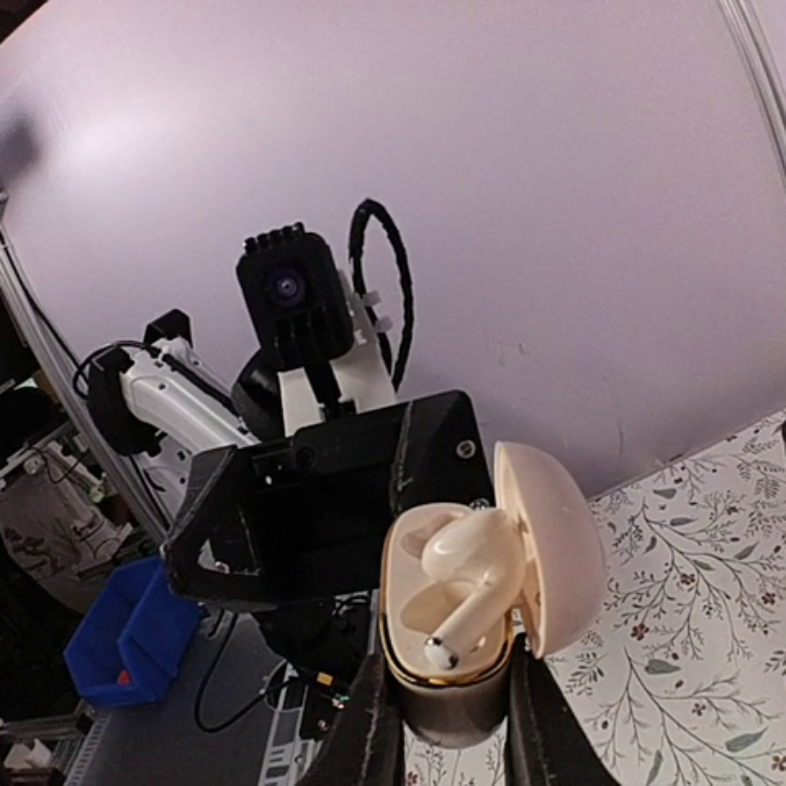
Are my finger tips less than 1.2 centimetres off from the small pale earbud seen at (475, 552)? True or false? false
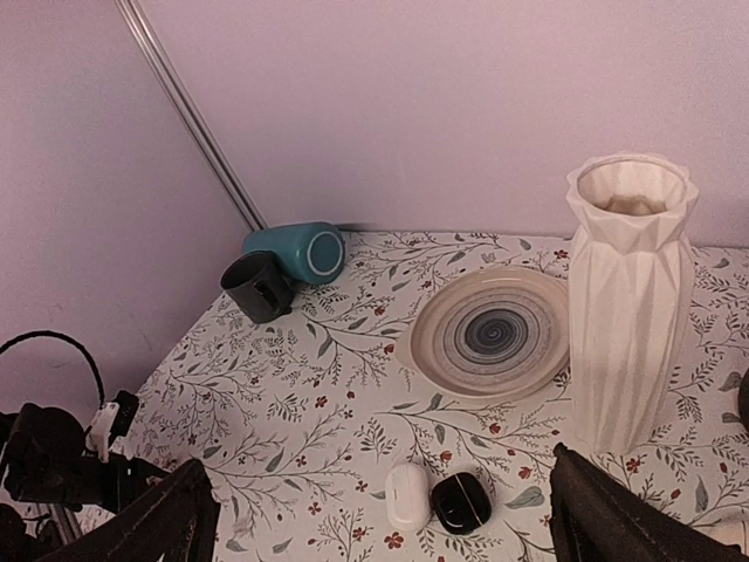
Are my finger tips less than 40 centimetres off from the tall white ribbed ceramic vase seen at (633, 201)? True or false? true
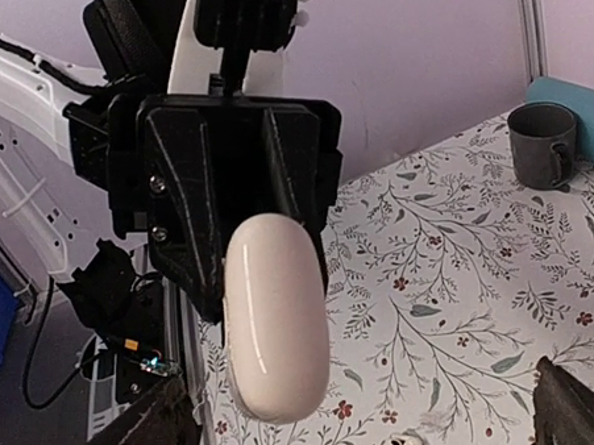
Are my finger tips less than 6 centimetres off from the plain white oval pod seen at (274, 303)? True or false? true
